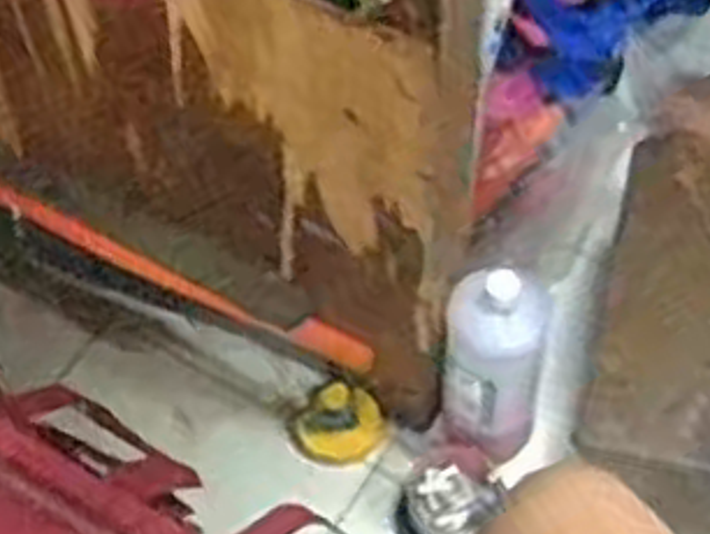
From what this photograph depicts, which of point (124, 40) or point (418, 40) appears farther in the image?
point (124, 40)

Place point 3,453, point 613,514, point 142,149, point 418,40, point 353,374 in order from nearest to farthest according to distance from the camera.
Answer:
point 613,514, point 418,40, point 3,453, point 142,149, point 353,374

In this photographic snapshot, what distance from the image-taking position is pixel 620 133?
1.41 meters

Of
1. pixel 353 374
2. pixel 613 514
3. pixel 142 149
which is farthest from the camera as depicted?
pixel 353 374

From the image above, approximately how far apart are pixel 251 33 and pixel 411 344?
13.36 inches

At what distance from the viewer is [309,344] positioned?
127.9 centimetres

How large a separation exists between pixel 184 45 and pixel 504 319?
0.33m

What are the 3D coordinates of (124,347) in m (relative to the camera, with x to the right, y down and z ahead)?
(-0.224, 0.078, 1.382)

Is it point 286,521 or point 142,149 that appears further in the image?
point 142,149

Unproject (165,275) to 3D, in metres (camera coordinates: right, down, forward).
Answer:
(-0.174, 0.007, 1.313)

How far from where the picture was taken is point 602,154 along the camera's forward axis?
4.564ft

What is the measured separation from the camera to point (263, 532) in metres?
1.06

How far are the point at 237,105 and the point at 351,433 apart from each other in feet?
1.26

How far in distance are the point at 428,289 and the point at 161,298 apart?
37.4 centimetres

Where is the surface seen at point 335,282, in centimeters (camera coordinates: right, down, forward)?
(-1.6, 1.2, 116.7)

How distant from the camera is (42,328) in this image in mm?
1491

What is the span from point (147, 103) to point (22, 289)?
44.4 cm

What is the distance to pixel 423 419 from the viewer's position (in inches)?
50.26

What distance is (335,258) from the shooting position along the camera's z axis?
1.14 meters

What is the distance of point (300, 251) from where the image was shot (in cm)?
115.6

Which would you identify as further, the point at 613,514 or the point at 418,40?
the point at 418,40

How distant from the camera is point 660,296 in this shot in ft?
3.92

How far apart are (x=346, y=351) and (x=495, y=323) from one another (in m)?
0.18
